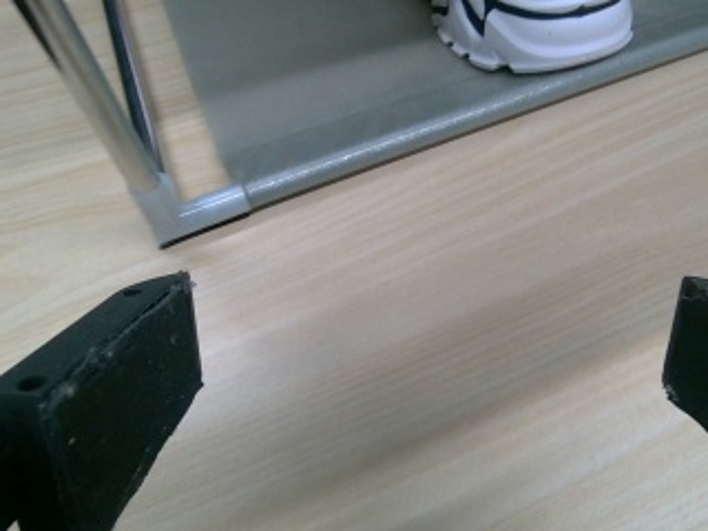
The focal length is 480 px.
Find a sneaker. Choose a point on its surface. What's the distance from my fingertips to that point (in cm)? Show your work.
Where the fingertips would meet: pixel (428, 297), depth ≈ 11.4 cm
Sneaker: pixel (529, 36), depth ≈ 20.3 cm
Ahead = object depth - fingertip depth = 20.3 - 11.4 = 8.9 cm
Right of the fingertips ≈ 5.1 cm
Down from the fingertips ≈ -10.5 cm
Total distance = √(ahead² + right² + down²) = √(8.9² + 5.1² + (-10.5)²) = 14.7 cm
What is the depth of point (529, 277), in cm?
17.1
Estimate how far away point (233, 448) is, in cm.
14.2
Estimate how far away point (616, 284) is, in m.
0.168
